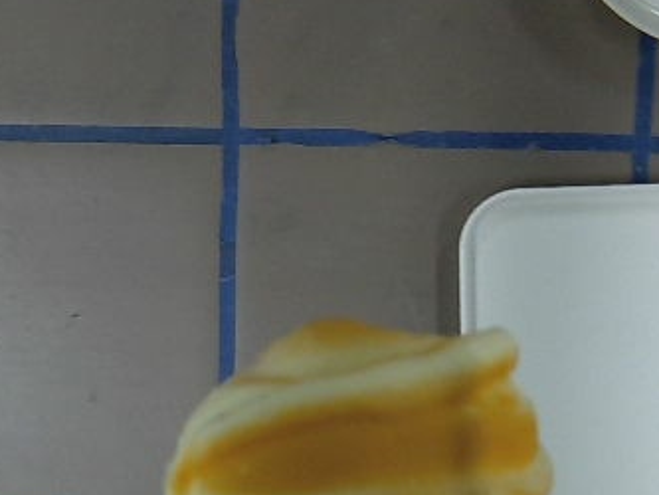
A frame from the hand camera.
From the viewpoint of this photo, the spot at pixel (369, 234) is 21.7 inches away.
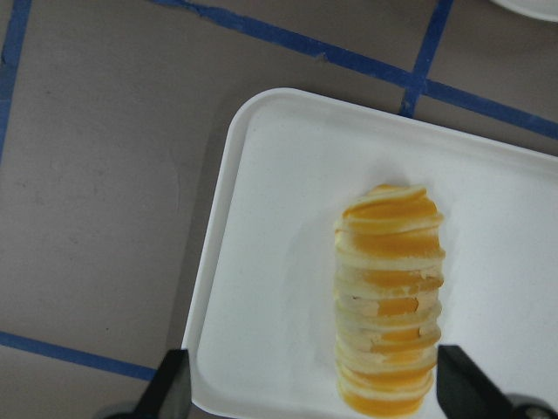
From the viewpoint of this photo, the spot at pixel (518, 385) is 11.7 inches away.
